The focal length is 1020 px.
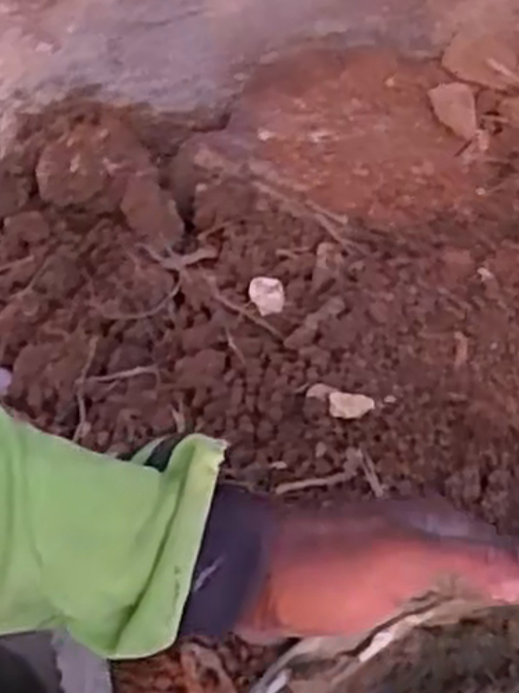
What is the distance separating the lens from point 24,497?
37.8 cm

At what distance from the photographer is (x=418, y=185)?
42.46 inches

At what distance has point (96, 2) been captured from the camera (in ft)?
4.324

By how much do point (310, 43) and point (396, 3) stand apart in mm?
137

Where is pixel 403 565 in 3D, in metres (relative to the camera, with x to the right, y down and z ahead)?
(0.056, 0.084, 0.396)

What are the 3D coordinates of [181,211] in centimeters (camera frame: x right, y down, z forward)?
(-8.2, -14.2, 105.8)

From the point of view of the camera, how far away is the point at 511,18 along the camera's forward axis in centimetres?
136.9

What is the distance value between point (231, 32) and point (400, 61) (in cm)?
22.5

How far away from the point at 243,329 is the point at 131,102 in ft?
1.539

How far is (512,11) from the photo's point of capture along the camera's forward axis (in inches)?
53.75

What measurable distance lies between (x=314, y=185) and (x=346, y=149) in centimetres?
8.9

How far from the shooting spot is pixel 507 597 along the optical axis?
0.391m

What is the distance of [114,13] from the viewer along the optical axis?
1.311 metres

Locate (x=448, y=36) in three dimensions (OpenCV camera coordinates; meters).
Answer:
(0.245, -0.400, 1.279)

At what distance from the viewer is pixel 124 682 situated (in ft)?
2.202

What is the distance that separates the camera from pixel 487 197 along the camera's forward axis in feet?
3.439

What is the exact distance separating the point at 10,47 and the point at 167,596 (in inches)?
40.89

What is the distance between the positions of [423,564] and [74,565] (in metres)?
0.132
